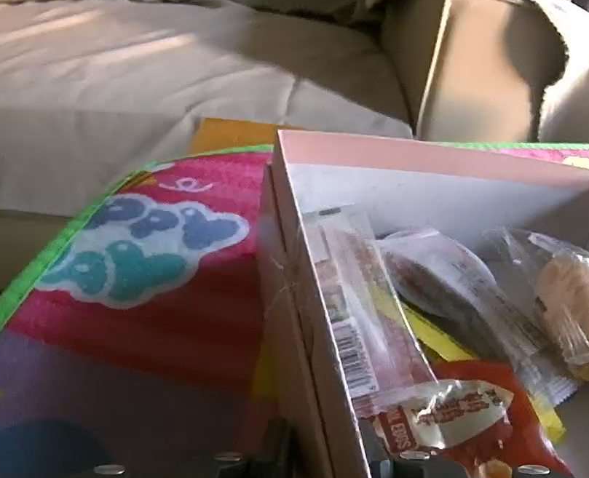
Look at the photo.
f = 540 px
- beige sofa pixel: (38, 60)
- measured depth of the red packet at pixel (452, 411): 0.15 meters
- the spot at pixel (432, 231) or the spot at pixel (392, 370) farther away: the spot at pixel (432, 231)
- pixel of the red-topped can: not visible
